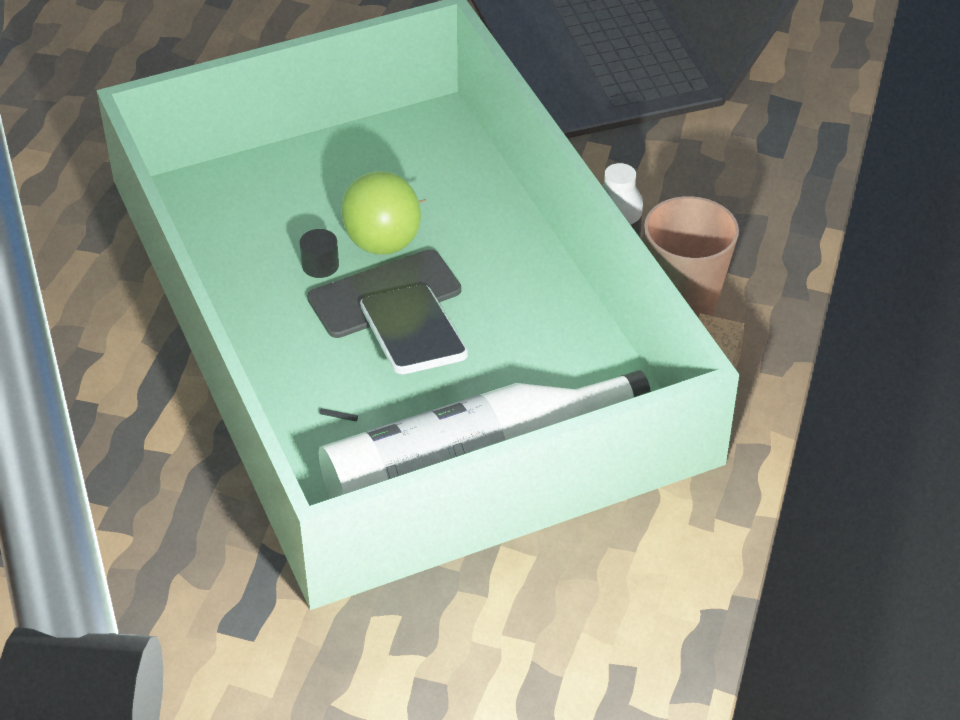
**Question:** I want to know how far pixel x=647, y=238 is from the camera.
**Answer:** 5.7ft

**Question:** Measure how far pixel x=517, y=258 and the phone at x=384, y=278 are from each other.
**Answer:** 0.5ft

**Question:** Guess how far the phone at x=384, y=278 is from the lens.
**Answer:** 6.0ft

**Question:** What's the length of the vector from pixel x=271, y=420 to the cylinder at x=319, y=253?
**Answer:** 0.6ft

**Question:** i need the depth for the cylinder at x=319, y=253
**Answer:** 6.0ft

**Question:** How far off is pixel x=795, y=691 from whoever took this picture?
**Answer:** 7.7ft

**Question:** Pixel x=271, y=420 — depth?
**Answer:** 5.6ft

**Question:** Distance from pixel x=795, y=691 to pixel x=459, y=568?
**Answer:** 2.9ft

